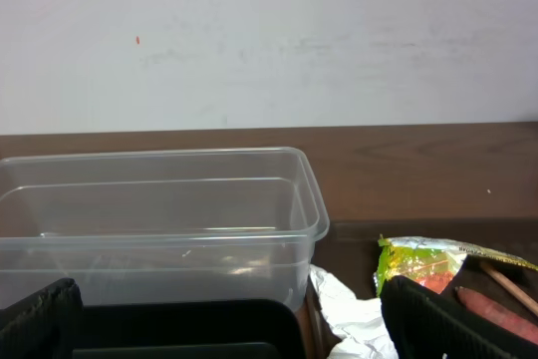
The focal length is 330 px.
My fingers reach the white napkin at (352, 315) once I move 9.6 centimetres right, 13.3 centimetres down and 10.9 centimetres forward.
